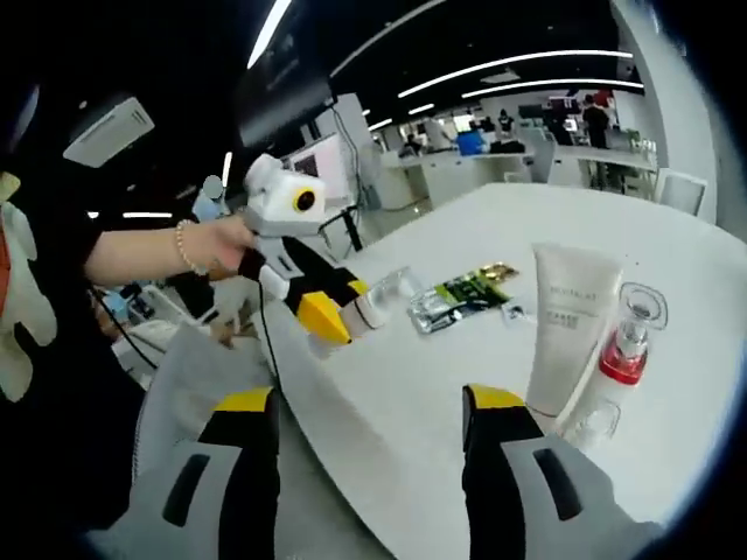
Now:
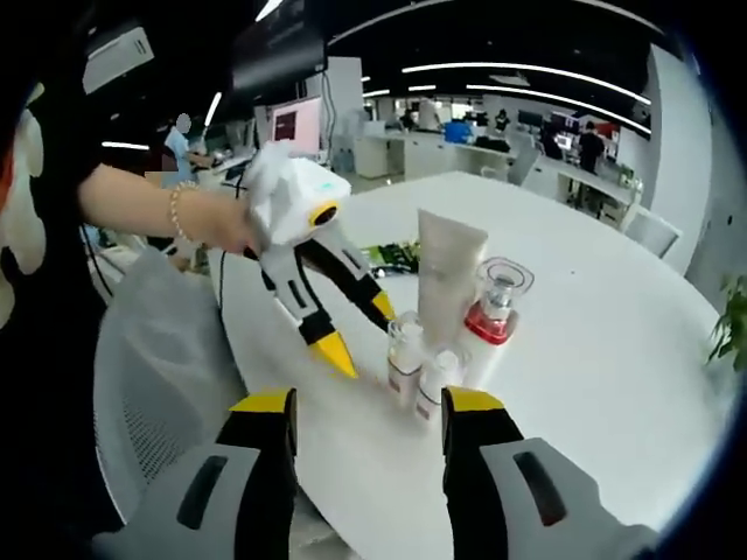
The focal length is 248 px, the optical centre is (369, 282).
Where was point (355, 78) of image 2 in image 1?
[357, 113]
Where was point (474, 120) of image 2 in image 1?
[480, 128]
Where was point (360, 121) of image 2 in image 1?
[374, 155]
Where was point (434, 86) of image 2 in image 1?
[432, 104]
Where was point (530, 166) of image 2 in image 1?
[550, 160]
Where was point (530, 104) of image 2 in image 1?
[526, 96]
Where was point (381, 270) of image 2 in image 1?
[455, 311]
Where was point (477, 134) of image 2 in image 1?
[490, 141]
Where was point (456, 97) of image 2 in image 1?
[456, 109]
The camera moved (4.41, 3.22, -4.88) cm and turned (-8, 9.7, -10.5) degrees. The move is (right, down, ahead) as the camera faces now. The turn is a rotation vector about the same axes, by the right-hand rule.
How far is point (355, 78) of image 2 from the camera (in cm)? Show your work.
Same point in image 1: (357, 113)
Lens distortion: too large to triangulate
Depth: about 349.4 cm
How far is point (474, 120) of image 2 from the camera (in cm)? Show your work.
Same point in image 1: (480, 128)
Lens distortion: too large to triangulate
Depth: about 415.0 cm
